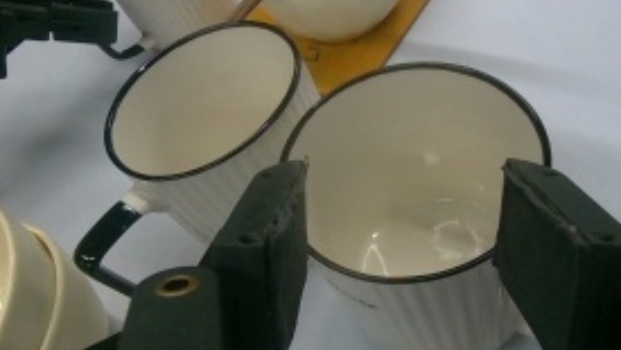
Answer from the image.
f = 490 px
the spot at pixel [229, 145] distance from lens	26.6 cm.
the spot at pixel [583, 14] range from camera	29.4 cm.
closest between the spot at pixel [378, 258] and the spot at pixel [46, 111]	The spot at pixel [378, 258].
farther target (the spot at pixel [439, 179], the spot at pixel [46, 199])	The spot at pixel [46, 199].
